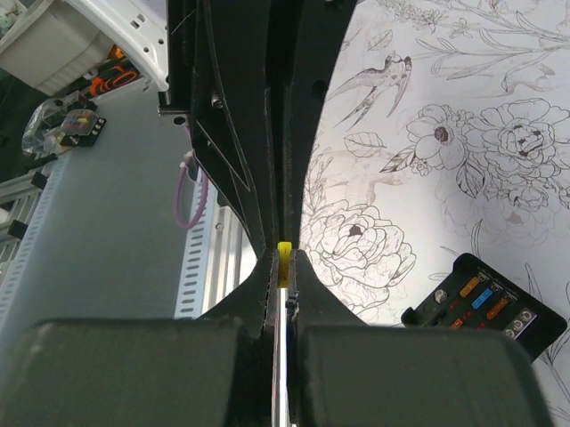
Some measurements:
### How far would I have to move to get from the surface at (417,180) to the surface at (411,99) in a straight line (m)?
Best guess: 0.125 m.

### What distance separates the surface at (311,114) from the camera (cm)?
The surface at (311,114) sits about 14.8 cm away.

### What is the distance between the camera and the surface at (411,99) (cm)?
I'd say 44.9 cm.

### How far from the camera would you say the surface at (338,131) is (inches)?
Roughly 18.6 in.

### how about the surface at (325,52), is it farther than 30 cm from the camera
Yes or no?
no

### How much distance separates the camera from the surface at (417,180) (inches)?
About 15.4 in from the camera.

